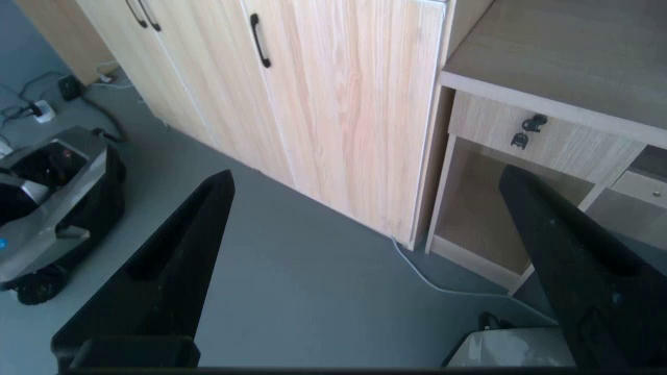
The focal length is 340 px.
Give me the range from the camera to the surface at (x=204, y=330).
3.3 ft

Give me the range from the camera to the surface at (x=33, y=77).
5.9 ft

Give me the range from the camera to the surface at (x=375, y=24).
1.8 ft

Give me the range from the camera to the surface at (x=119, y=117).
5.2 ft

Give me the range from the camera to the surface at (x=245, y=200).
4.1 ft

